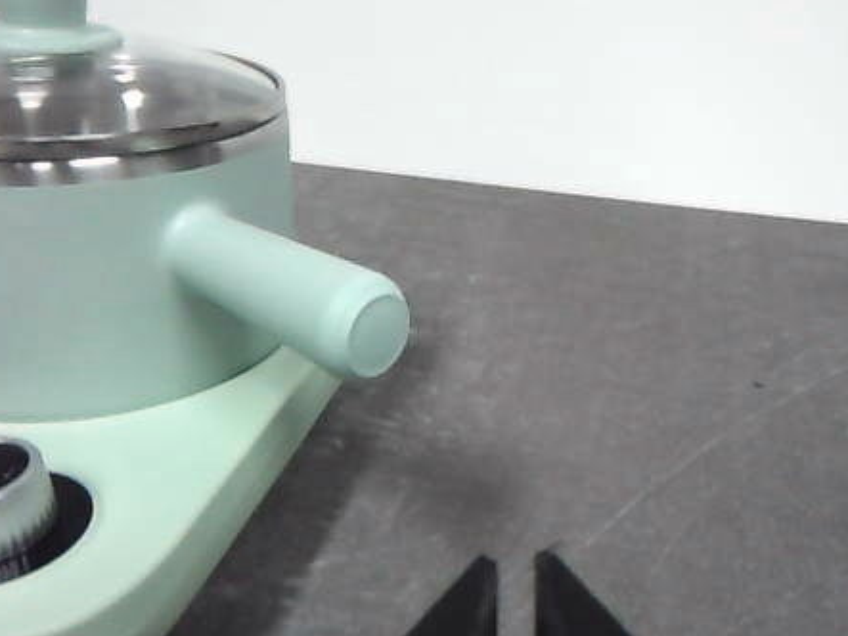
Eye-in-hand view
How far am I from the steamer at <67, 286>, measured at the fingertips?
206 mm.
